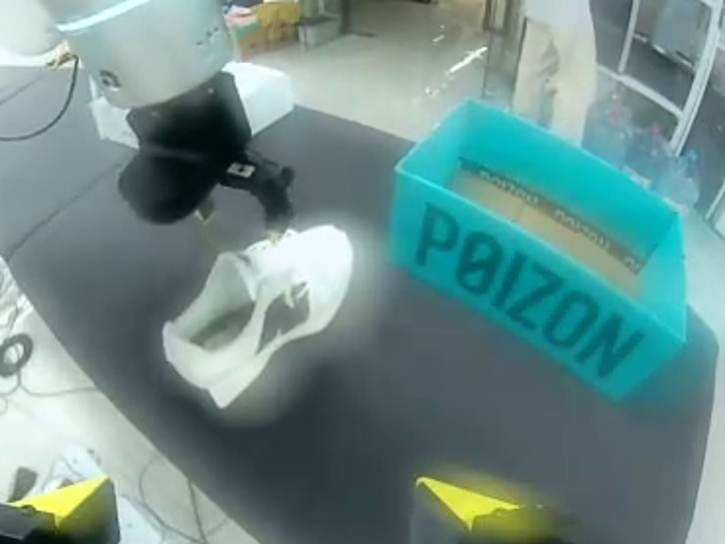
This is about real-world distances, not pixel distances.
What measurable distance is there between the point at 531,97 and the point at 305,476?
116.33 inches

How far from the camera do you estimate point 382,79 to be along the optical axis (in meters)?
2.810

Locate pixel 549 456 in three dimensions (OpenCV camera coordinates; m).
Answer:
(0.238, 0.207, 0.432)

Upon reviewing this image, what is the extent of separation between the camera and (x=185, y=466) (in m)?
0.391

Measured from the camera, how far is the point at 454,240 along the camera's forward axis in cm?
50.5

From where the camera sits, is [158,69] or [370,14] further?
[370,14]

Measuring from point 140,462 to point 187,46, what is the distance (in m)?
1.226

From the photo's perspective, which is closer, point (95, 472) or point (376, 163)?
point (376, 163)

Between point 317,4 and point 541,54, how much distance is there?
1.976 meters

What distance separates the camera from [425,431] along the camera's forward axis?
445 mm

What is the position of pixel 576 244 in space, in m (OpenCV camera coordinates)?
(0.375, -0.059, 0.654)

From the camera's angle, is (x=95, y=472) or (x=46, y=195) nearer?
(x=46, y=195)

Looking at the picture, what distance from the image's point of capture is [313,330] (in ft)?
1.669

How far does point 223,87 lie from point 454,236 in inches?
12.76

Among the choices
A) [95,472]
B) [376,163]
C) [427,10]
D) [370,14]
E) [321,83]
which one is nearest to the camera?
[376,163]

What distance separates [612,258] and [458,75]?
2832 mm

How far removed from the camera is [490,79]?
267.4 centimetres

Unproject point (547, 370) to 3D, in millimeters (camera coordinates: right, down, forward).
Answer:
(253, 119, 508)

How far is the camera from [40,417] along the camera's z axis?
3.515 ft

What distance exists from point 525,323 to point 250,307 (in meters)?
0.347

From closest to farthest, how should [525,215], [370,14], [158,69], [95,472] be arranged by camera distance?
[158,69] → [525,215] → [95,472] → [370,14]

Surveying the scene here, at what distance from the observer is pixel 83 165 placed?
2.504ft

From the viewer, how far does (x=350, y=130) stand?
83.7cm
